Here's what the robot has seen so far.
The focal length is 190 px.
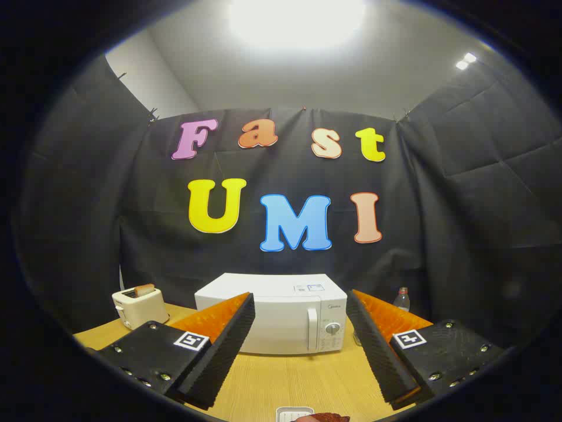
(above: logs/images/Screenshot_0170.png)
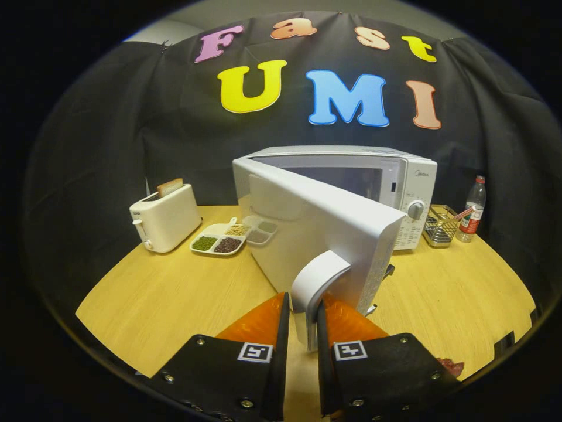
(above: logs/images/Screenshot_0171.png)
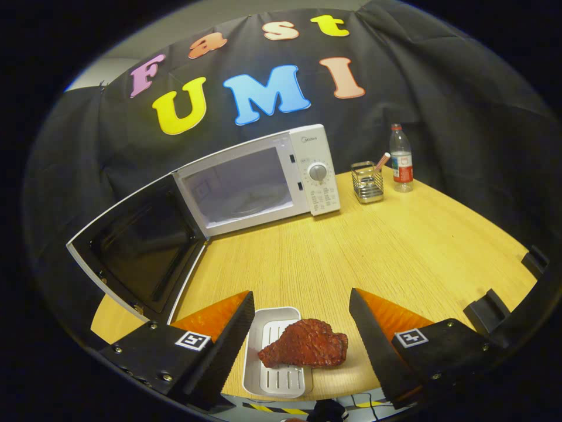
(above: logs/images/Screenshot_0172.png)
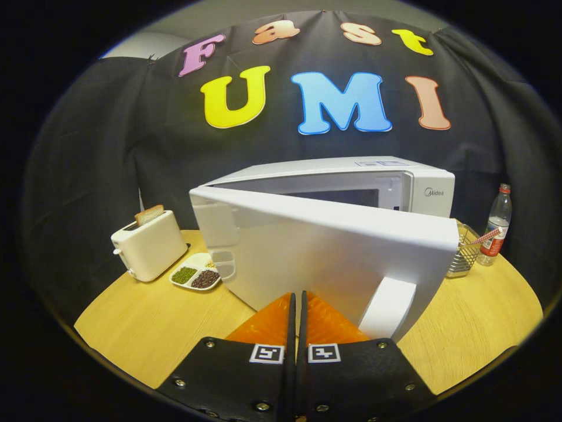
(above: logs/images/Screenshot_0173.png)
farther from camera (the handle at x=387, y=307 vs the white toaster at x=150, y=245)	The white toaster.
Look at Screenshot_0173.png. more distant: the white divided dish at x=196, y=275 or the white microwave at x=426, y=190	The white divided dish.
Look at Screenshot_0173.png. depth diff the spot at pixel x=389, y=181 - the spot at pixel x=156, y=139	-48.1 centimeters.
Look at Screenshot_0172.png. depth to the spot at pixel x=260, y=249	40.0 centimeters.
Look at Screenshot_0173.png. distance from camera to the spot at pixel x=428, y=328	16.5 centimeters.
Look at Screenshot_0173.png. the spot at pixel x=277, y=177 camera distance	25.0 centimeters.
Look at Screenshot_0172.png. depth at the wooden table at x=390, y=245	28.7 centimeters.
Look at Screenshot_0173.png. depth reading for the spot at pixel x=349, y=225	10.4 centimeters.
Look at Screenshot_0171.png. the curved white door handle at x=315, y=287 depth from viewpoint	11.0 centimeters.
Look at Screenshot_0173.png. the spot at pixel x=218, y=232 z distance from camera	24.2 centimeters.
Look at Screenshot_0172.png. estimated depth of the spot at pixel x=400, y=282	21.1 centimeters.
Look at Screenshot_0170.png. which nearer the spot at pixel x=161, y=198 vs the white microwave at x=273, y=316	The white microwave at x=273, y=316.
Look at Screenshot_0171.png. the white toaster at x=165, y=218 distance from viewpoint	45.6 centimeters.
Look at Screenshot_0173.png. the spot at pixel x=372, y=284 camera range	10.4 centimeters.
